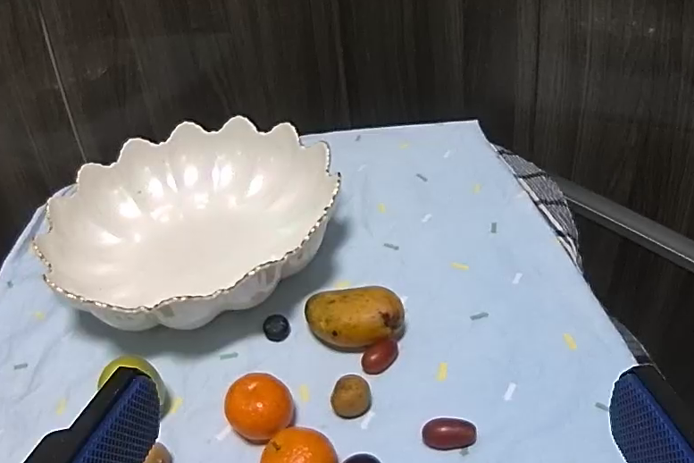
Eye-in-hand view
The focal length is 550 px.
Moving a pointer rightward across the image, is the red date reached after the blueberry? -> yes
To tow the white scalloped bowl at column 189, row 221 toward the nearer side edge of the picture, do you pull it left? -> yes
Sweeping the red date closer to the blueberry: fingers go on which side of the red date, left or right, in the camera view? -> right
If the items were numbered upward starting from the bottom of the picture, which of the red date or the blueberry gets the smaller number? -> the red date
